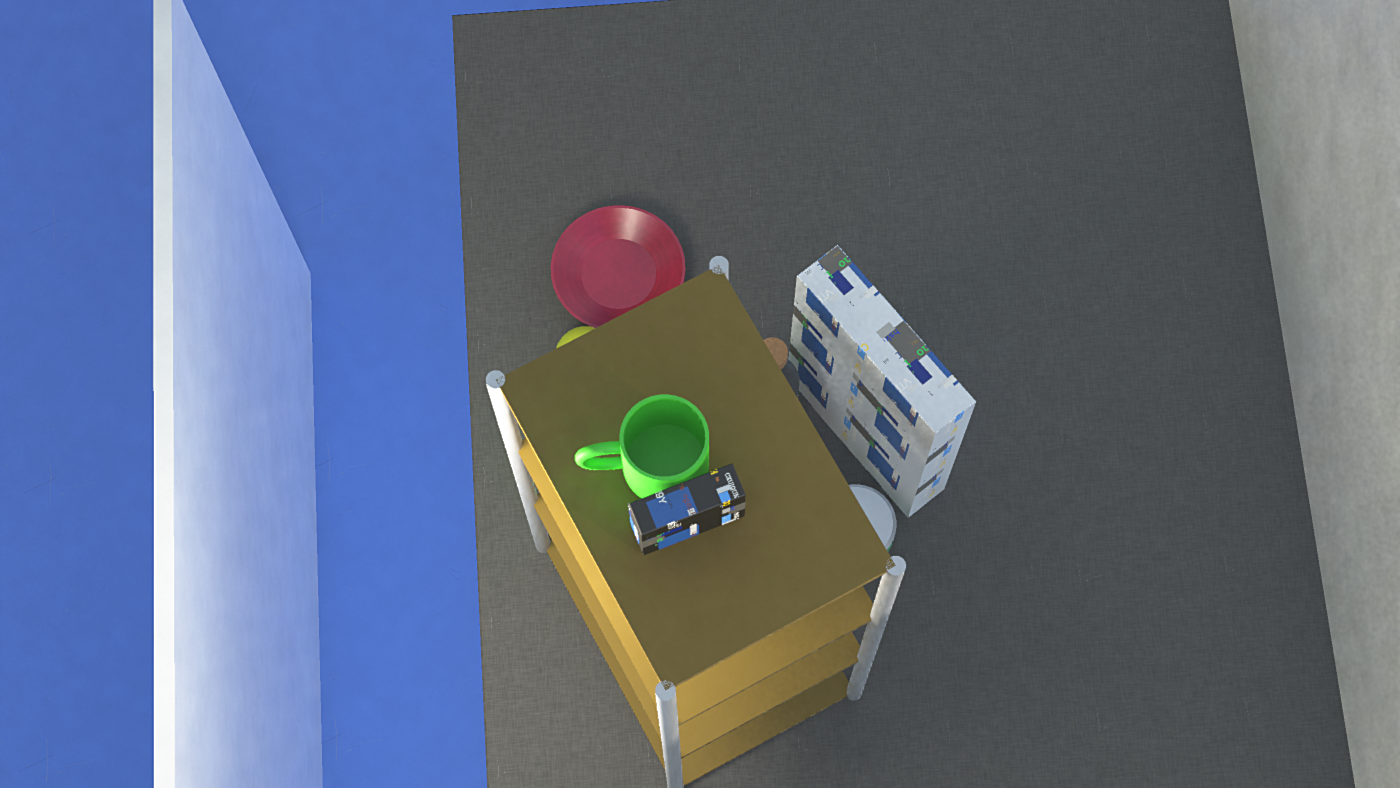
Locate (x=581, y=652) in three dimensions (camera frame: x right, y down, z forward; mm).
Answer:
(-124, 270, 2384)

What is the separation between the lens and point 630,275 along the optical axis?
250.8cm

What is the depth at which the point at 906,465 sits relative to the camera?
2.292m

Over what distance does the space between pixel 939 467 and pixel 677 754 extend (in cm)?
42.9

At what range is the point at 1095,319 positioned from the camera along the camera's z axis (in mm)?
2494

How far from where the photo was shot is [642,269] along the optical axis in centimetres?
251.0

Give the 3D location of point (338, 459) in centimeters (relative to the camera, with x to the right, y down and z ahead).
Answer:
(-51.9, 9.4, 328.3)

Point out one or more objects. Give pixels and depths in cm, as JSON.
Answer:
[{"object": "box", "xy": [876, 382], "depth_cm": 218.7}]

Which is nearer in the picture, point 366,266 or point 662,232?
point 662,232

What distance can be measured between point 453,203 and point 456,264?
0.320 ft

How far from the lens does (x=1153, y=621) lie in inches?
94.15

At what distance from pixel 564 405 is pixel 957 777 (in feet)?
2.341

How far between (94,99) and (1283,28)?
1861 millimetres

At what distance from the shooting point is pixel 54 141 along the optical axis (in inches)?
135.32

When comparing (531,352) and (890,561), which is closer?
(890,561)

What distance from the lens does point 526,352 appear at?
2485 mm

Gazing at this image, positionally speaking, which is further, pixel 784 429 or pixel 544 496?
pixel 544 496

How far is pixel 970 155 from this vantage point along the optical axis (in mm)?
2554
